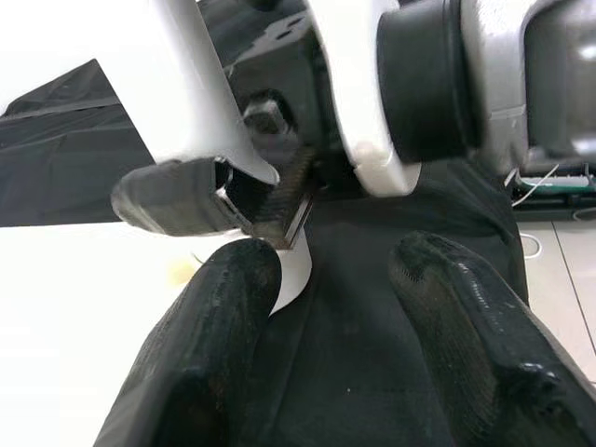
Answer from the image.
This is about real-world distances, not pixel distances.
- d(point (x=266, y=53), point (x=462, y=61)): 0.05m.
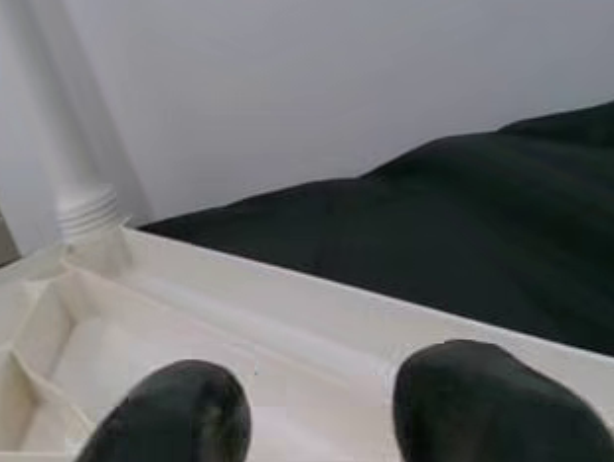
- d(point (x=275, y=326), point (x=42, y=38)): 0.29m.
